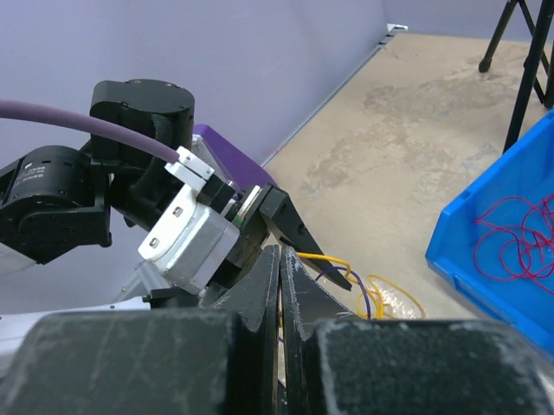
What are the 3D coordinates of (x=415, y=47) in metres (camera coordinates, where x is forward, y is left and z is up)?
(0.729, -0.284, 0.358)

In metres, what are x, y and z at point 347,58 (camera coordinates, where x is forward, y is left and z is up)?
(0.820, -0.154, 0.374)

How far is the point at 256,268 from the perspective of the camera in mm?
112

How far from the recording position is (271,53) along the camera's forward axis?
27.23 inches

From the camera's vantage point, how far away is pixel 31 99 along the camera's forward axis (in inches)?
19.35

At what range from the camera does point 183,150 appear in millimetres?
181

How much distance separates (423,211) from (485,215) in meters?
0.102

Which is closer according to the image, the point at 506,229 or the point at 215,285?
the point at 215,285

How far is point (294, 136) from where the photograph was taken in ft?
2.426

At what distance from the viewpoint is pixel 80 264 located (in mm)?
637

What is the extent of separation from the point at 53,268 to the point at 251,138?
457 millimetres

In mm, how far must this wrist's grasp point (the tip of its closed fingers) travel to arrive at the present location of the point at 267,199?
91

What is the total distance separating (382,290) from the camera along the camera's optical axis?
1.529 feet

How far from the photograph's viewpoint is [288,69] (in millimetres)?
733

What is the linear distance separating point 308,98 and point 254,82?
15.7cm

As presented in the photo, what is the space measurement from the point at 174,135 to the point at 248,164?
35.2cm

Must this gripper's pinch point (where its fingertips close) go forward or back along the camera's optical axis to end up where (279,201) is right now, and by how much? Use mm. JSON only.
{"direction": "forward", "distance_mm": 84}

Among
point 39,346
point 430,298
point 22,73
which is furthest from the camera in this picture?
point 22,73

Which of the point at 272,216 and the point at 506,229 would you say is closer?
the point at 272,216

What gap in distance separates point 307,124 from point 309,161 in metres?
0.109

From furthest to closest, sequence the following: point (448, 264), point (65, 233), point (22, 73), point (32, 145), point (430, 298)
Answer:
1. point (32, 145)
2. point (22, 73)
3. point (430, 298)
4. point (448, 264)
5. point (65, 233)

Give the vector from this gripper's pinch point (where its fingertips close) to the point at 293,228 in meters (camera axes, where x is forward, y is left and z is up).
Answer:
(0.105, -0.008, 0.006)

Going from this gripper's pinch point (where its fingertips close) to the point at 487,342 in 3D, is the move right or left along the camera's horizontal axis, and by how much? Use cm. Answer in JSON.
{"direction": "right", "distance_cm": 2.0}

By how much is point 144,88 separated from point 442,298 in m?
0.402

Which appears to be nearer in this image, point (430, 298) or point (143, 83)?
point (143, 83)

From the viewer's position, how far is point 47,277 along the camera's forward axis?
609mm

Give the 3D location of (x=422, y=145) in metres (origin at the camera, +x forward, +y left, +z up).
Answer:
(0.571, -0.234, 0.113)
